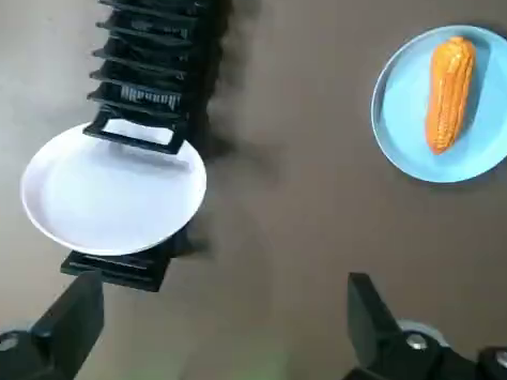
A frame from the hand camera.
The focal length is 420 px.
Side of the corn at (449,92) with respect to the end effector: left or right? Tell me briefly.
Relative to the gripper, the corn at (449,92) is on the right.
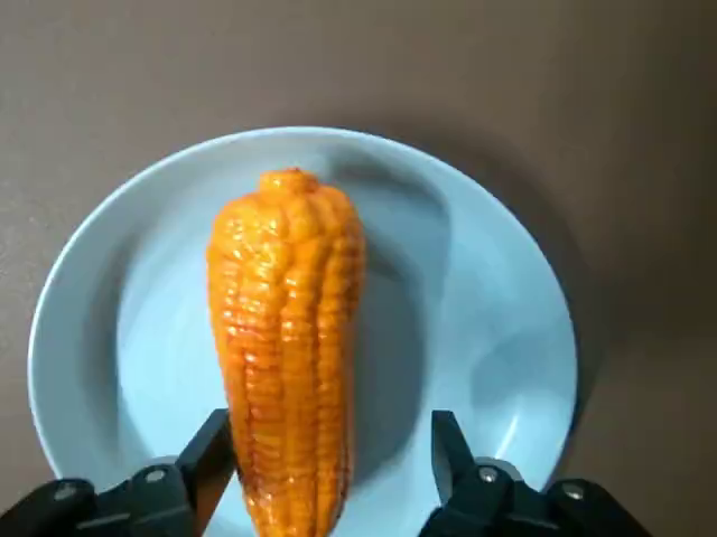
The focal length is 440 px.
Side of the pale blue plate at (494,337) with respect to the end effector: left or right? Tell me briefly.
Relative to the gripper, the pale blue plate at (494,337) is on the right.
